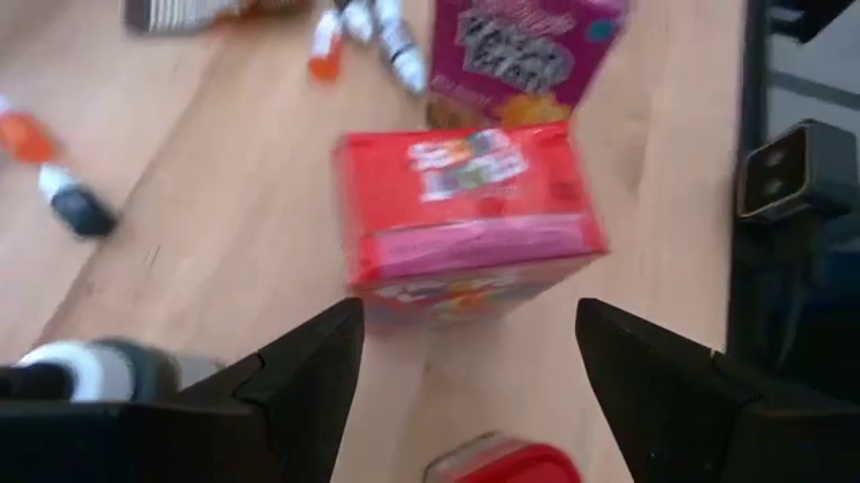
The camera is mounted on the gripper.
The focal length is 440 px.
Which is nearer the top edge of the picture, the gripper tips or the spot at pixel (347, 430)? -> The gripper tips
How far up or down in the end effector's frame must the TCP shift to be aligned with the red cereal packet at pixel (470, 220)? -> 0.9 inches up
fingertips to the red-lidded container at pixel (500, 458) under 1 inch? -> No
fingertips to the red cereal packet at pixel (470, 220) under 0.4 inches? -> No
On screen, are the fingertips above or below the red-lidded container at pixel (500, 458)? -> Above
